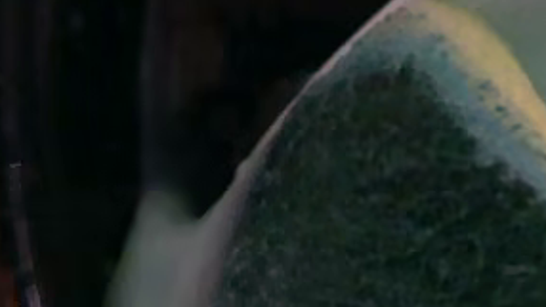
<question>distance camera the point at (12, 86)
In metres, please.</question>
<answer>0.088 metres</answer>
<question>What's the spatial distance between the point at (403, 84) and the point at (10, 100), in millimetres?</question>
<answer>54 millimetres</answer>
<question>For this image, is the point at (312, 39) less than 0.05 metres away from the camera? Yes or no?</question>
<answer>no</answer>
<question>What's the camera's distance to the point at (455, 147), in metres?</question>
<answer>0.079 metres</answer>
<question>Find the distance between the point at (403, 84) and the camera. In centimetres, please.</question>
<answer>7.9 centimetres</answer>
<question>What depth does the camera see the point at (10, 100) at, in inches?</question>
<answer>3.5 inches</answer>
